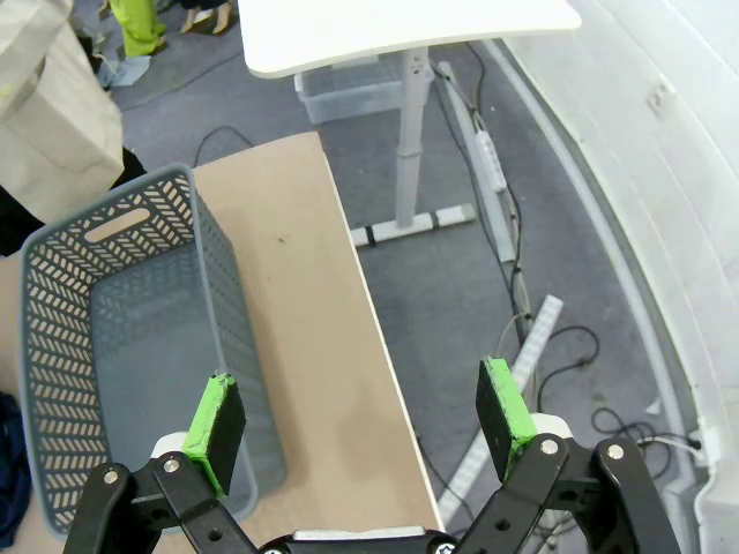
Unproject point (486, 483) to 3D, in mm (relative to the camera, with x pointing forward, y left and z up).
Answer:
(1145, -353, -591)

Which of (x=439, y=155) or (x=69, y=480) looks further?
(x=439, y=155)

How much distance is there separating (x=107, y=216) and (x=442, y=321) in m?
1.099

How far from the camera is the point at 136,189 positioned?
0.348 meters

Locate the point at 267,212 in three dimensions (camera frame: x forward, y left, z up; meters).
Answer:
(0.463, 0.116, 0.084)

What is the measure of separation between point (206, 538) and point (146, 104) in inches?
86.58

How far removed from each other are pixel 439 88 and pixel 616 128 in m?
0.775

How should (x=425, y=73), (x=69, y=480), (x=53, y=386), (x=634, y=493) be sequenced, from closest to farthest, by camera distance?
(x=634, y=493)
(x=69, y=480)
(x=53, y=386)
(x=425, y=73)

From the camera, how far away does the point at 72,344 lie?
38.0 centimetres

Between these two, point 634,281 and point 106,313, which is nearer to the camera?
point 106,313

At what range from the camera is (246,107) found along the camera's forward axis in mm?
1667

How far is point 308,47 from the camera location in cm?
56.6

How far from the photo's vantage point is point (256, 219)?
18.13 inches

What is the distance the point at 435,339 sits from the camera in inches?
51.49

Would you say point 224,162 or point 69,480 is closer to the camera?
point 69,480

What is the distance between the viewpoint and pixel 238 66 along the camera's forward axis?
1.772 m

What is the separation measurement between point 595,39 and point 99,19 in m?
3.055

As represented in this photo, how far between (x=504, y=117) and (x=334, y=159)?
0.723 metres

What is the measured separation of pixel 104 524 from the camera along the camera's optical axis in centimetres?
6.7

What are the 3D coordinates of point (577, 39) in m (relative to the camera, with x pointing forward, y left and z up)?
(1.175, -0.735, 0.875)

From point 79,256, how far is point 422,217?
116.3 cm

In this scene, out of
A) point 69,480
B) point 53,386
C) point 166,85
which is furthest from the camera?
point 166,85

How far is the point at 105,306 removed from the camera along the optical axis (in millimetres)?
434
